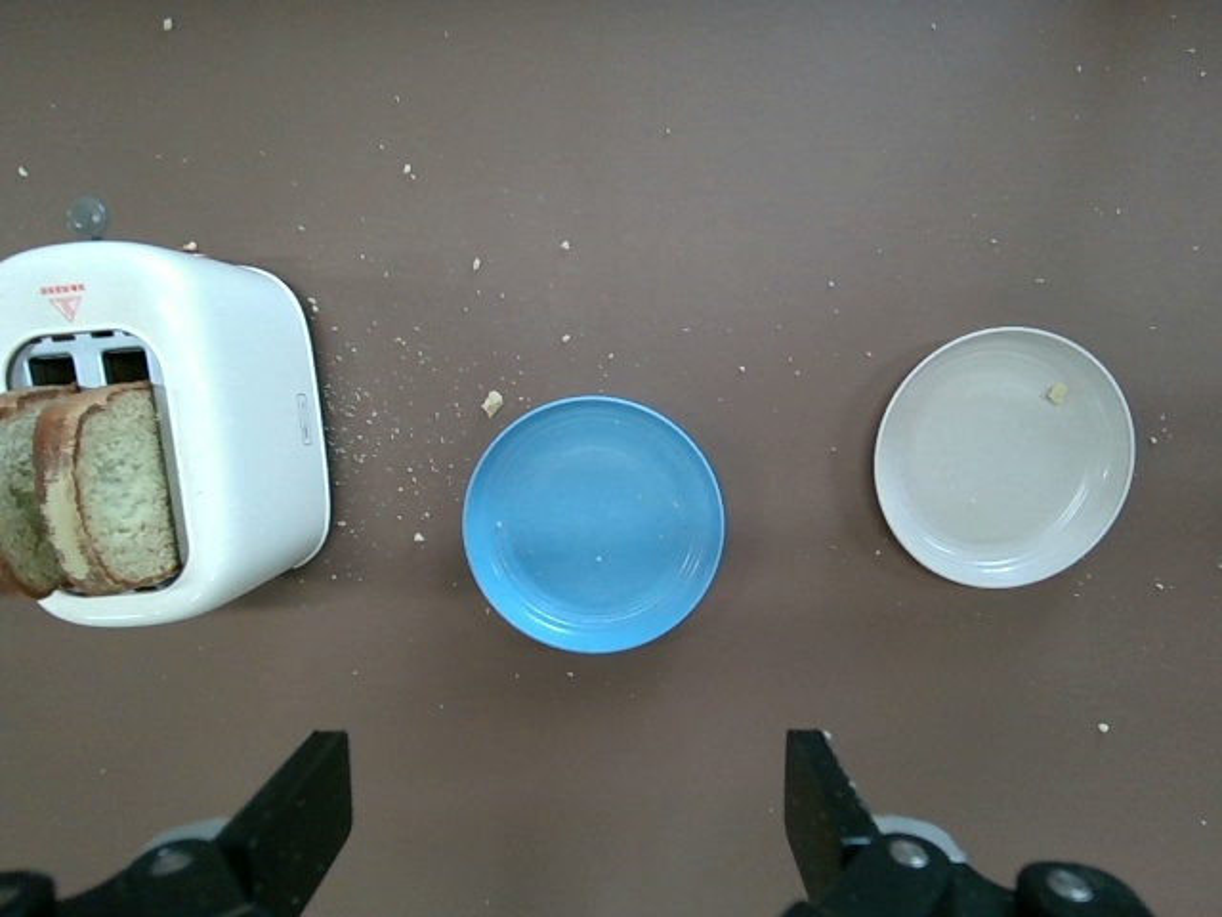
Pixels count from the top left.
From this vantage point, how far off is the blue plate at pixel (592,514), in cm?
57.8 cm
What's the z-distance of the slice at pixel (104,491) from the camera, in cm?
37.6 cm
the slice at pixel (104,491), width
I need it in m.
0.070 m
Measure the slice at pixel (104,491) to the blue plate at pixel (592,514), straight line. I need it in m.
0.318 m
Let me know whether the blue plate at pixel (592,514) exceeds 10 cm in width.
yes
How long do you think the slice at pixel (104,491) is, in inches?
4.4 in
